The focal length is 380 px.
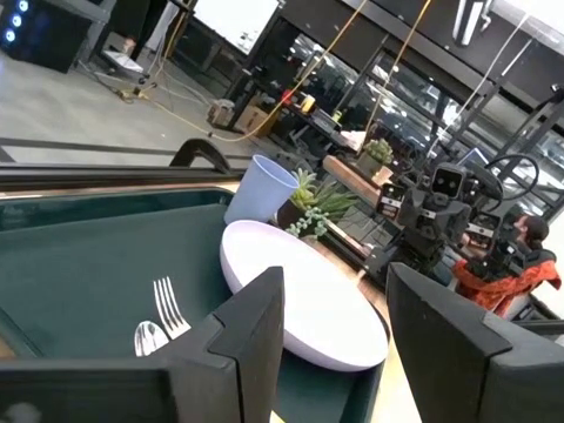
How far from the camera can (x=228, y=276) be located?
0.408m

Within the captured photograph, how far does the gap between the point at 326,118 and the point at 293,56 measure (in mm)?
793

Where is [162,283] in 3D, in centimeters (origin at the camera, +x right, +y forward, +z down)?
(-11.7, 37.9, 7.1)

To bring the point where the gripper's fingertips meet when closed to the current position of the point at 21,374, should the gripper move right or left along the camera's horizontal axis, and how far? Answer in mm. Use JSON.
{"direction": "left", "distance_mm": 40}

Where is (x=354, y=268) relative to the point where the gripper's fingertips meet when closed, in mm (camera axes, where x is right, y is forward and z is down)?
(130, 646, 94)

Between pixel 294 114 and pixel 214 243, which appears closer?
pixel 214 243

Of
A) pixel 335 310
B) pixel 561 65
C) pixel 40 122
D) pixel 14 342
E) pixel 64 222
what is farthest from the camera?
pixel 561 65

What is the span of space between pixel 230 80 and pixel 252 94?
1.068ft

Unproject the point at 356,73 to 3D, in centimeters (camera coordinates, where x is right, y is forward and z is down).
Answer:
(80.6, 407.3, -148.7)

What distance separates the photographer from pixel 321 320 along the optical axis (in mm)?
484

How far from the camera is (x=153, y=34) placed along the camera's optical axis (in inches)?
165.55

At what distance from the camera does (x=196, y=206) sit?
0.573 m

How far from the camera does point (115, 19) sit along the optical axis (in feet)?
12.563

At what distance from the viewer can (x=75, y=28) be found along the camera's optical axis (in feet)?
10.710

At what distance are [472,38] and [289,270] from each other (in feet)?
13.402

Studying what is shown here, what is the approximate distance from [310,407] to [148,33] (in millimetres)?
4579

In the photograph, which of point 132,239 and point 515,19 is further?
point 515,19

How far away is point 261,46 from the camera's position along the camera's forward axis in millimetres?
4409

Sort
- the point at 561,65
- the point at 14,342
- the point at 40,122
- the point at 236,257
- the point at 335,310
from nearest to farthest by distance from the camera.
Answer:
the point at 14,342
the point at 236,257
the point at 335,310
the point at 40,122
the point at 561,65

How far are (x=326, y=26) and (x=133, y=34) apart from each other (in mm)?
2042

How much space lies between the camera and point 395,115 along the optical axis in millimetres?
4012

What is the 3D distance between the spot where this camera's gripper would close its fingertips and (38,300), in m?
0.262

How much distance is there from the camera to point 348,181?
2.102 metres

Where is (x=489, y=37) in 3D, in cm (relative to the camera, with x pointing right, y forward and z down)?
(203.7, 363.1, -171.4)

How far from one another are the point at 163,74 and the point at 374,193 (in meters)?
3.707

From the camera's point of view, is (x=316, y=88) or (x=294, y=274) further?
(x=316, y=88)

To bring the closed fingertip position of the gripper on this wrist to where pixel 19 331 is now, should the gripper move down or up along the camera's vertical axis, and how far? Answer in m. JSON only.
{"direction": "down", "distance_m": 0.053}
